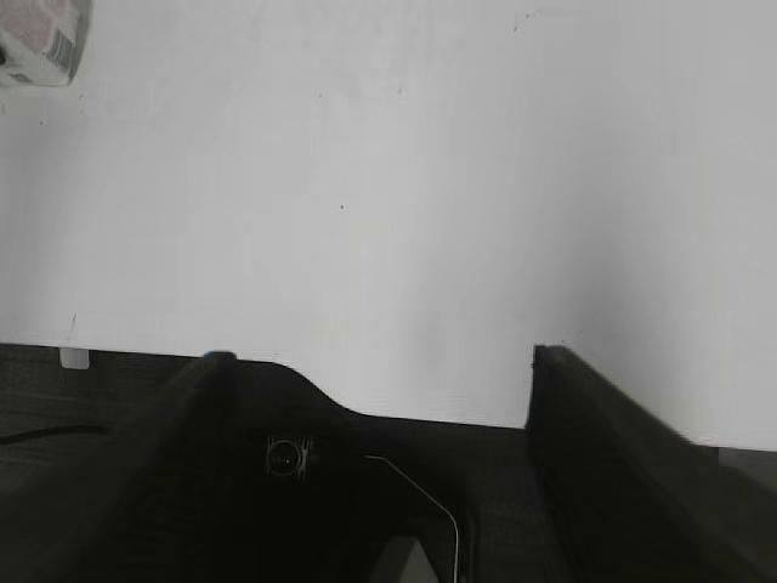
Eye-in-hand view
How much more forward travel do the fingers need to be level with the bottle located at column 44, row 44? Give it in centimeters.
28.8
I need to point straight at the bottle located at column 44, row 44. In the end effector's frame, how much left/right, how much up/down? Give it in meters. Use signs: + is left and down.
(+0.198, -0.047)
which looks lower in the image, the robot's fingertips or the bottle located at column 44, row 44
the robot's fingertips
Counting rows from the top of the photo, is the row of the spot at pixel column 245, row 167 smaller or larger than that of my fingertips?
smaller
